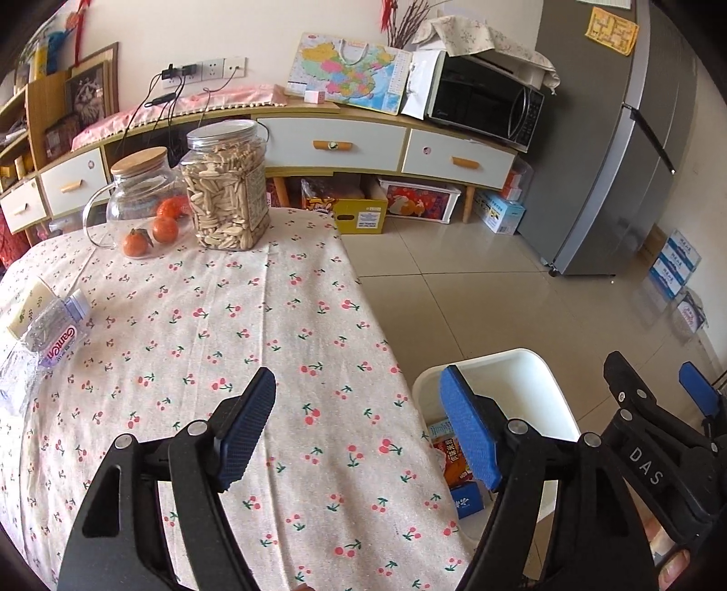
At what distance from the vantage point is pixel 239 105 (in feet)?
2.075

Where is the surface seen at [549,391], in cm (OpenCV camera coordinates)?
(27.4, 13.0, 31.8)

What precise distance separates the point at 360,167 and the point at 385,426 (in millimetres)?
848

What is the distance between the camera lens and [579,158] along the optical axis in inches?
28.53

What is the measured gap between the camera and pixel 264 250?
0.330 m

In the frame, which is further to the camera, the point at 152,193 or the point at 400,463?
the point at 152,193

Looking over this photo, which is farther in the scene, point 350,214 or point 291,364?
point 350,214

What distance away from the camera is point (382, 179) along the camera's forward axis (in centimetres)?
96.3

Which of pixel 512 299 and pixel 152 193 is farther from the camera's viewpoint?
pixel 512 299

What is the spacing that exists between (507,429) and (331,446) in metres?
0.155

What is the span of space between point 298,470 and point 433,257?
0.864 metres

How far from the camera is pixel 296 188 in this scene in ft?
2.978

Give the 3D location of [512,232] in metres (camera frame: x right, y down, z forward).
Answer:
(0.739, -0.331, 1.171)

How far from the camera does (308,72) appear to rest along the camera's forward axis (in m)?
0.743

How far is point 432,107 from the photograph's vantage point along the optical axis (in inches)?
27.37

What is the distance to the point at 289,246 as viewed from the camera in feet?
1.124

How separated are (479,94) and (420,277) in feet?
2.178

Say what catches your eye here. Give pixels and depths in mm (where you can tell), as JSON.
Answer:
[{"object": "crushed clear plastic bottle", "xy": [50, 337]}, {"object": "cherry-print tablecloth", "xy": [255, 318], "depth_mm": 260}]
